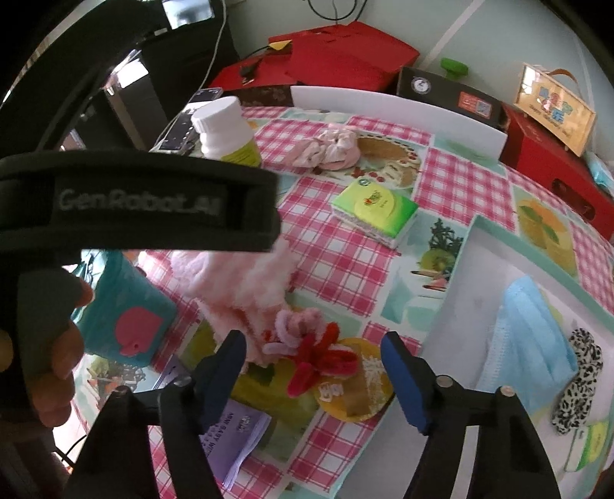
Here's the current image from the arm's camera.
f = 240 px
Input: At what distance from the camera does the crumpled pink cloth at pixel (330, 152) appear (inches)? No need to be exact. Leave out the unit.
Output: 9
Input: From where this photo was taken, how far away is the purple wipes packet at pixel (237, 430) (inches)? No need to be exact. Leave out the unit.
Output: 5
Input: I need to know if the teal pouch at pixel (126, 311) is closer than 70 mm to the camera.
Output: no
